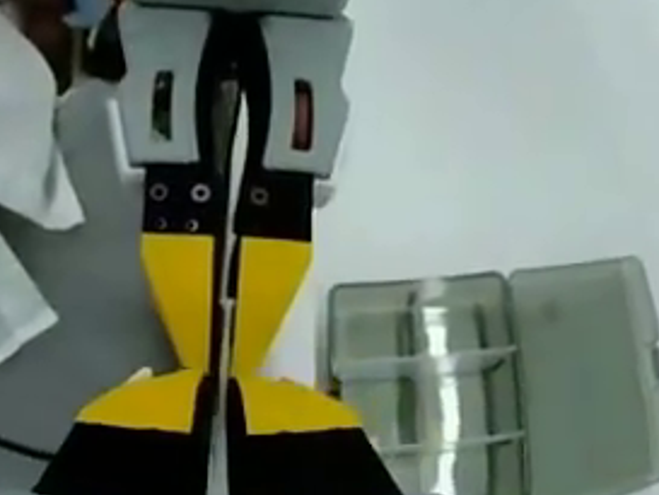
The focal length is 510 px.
From the lens, point (380, 322) is about 0.354 meters away.
As far as I can tell, point (553, 373) is 0.306 meters from the camera.
Relative to the camera, point (105, 295) sits at a depth of 0.282 meters.
Seen from the camera, of point (479, 307) and point (131, 1) the further one is point (479, 307).
The estimated distance from point (105, 295) to point (380, 322) is 0.183 meters.
